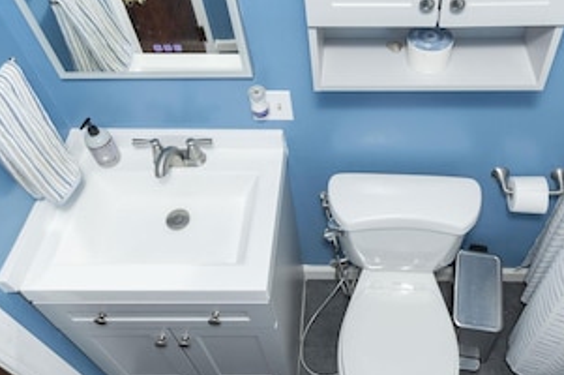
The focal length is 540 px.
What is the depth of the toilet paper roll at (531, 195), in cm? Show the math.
Opposite edges: (507, 195), (550, 195)
True span ≈ 13.2 cm
Span in the image = 550 − 507 = 43 px
Distance = focal length × true span / span in the image = 540 × 13.2 / 43 = 165.8 cm
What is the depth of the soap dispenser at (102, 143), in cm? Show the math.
Opposite edges: (86, 118), (113, 166)
True span ≈ 15.8 cm
Span in the image = √((113 − 86)² + (166 − 118)²) = 55 px
Distance = focal length × true span / span in the image = 540 × 15.8 / 55 = 155.1 cm
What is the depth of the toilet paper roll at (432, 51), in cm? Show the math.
Opposite edges: (405, 50), (452, 50)
True span ≈ 11.6 cm
Span in the image = 452 − 405 = 47 px
Distance = focal length × true span / span in the image = 540 × 11.6 / 47 = 133.3 cm
